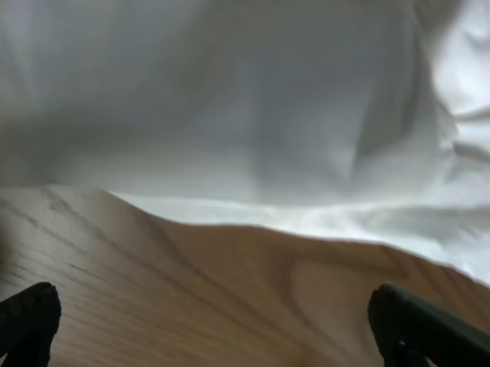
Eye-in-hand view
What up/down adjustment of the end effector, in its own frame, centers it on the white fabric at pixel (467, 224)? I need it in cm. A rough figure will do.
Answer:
4 down
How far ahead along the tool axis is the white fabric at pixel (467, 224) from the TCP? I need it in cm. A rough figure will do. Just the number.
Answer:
11
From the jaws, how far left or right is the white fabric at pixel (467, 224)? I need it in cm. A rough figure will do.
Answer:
16 right
